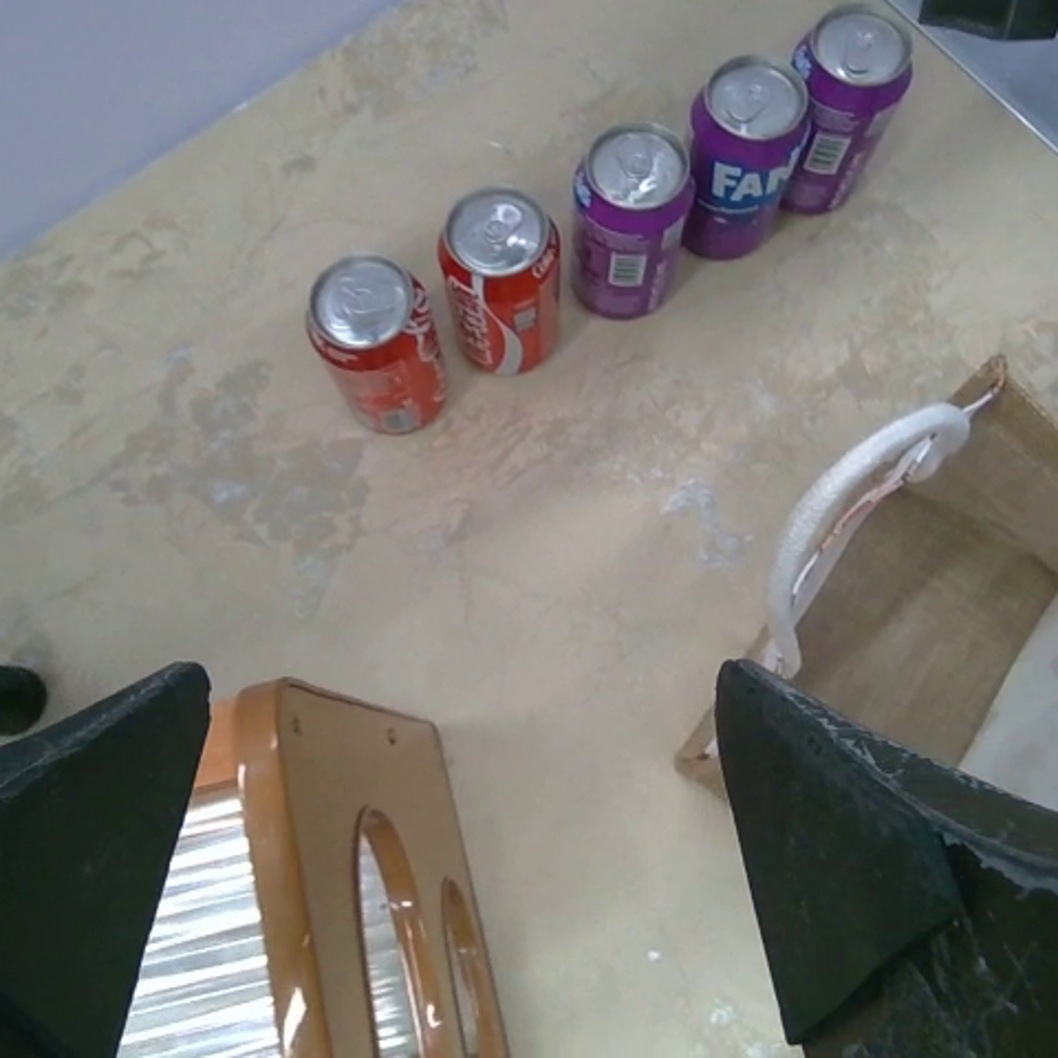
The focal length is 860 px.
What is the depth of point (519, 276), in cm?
43.4
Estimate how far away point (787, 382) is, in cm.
53.2
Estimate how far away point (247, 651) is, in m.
0.507
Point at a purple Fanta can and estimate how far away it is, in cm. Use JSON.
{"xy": [856, 56], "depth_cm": 45.5}
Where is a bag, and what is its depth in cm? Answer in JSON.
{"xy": [988, 627], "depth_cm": 48.5}
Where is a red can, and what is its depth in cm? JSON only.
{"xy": [499, 247], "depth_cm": 43.5}
